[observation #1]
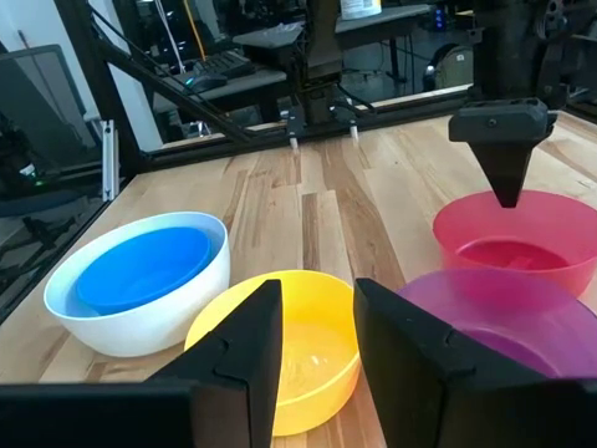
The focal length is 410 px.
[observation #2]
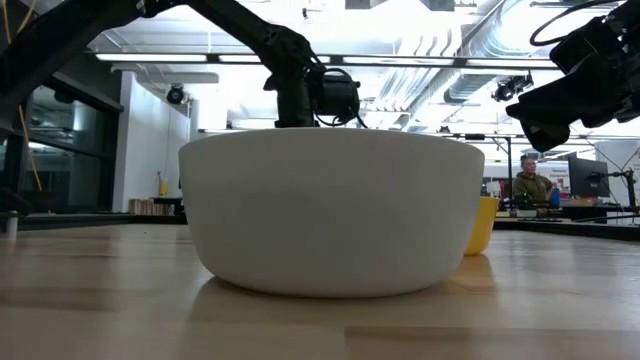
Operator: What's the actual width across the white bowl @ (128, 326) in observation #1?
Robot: roughly 13.3 centimeters
